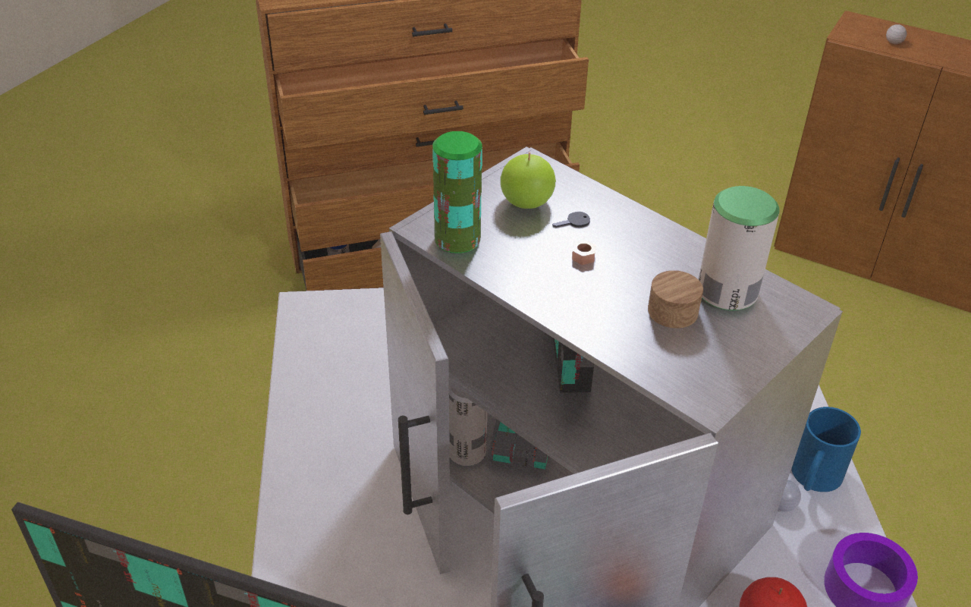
Query: Roughly how far is the key at (575, 220) from the spot at pixel (814, 445) in the actual scene?
1. 0.46m
2. 0.96m
3. 0.22m
Result: 1
Query: How far from the camera would you say the spot at pixel (384, 223) is?
1. 2.82m
2. 6.18m
3. 13.53m
Result: 1
Query: Can you tell how far the can at (737, 246) is from the camera?
1. 1.57m
2. 1.06m
Result: 2
Query: Determine the distance from the spot at pixel (903, 605) to the spot at pixel (809, 350).
1. 0.74m
2. 0.39m
Result: 2
Query: Camera distance of the key at (575, 220)?
1. 1.24m
2. 0.71m
Result: 1
Query: Looking at this photo, what's the depth of the spot at pixel (814, 445)?
1. 1.38m
2. 2.00m
Result: 1
